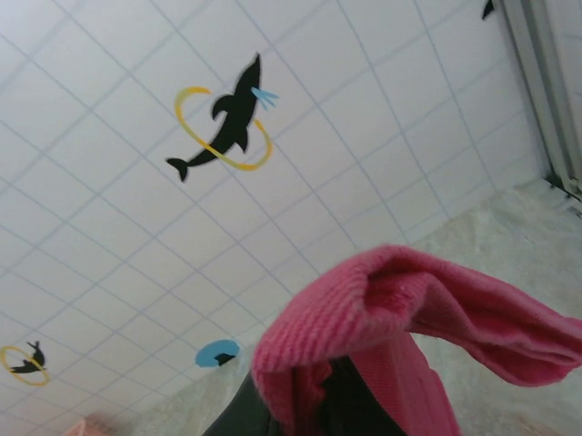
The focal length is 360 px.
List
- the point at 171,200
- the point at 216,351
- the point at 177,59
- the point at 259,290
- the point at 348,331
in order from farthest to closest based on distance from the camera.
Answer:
the point at 216,351, the point at 259,290, the point at 171,200, the point at 177,59, the point at 348,331

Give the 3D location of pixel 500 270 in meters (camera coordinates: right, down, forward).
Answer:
(0.267, 0.066, 0.460)

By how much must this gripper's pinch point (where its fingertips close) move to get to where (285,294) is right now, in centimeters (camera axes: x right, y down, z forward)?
(-1.8, 9.1, 49.9)

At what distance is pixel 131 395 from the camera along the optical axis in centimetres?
67.5

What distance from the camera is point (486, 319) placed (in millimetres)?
119

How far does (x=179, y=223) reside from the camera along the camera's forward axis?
19.39 inches

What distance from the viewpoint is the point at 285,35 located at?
387 mm

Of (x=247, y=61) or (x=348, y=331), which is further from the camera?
(x=247, y=61)

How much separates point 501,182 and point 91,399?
808 millimetres

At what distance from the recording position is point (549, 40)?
0.390m

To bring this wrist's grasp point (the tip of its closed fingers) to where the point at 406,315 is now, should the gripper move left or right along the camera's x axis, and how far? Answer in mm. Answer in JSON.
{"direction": "right", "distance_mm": 24}

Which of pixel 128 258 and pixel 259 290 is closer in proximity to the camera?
pixel 128 258

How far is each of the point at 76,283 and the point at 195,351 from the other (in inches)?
9.13

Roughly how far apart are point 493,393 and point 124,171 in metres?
0.492

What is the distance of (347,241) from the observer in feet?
1.809

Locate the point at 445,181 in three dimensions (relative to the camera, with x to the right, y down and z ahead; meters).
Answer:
(0.218, -0.055, 0.519)

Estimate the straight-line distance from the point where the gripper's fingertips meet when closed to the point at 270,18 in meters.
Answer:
0.375

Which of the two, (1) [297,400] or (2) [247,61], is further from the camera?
(2) [247,61]

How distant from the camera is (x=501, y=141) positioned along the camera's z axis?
1.628ft

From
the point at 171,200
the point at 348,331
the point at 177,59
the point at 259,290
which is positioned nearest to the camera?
the point at 348,331

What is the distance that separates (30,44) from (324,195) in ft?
1.212

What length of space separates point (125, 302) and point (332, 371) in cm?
56.3

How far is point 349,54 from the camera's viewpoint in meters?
0.407

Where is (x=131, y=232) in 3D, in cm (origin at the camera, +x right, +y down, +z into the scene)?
(-22.4, 1.8, 48.8)

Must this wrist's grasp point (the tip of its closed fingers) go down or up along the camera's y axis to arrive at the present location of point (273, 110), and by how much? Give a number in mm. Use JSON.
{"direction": "up", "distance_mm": 165}

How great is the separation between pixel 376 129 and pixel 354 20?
13.1cm

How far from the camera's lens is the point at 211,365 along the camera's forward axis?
66.3cm
